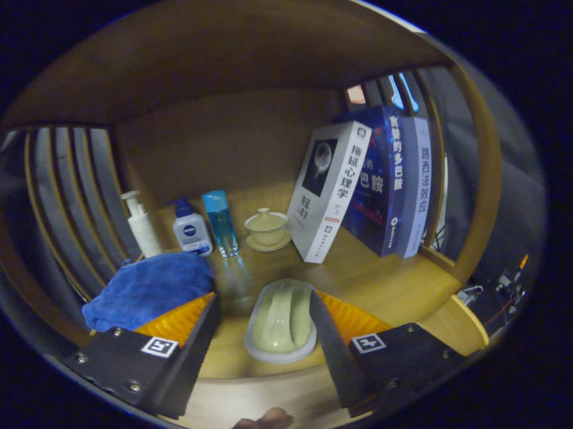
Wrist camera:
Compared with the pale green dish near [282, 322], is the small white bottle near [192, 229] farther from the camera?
Yes.

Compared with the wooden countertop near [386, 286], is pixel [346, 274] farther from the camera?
Yes.

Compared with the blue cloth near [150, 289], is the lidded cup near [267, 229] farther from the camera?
Yes.

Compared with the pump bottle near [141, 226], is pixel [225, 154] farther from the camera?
Yes.

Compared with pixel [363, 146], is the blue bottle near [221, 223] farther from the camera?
Yes.

